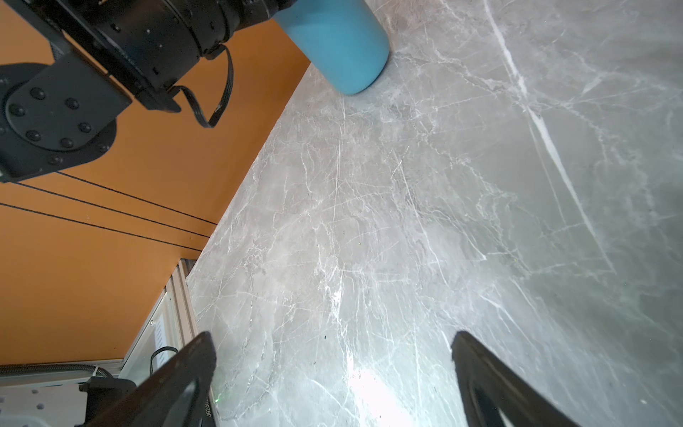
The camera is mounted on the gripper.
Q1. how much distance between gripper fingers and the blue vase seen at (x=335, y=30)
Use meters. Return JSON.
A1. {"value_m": 0.312}

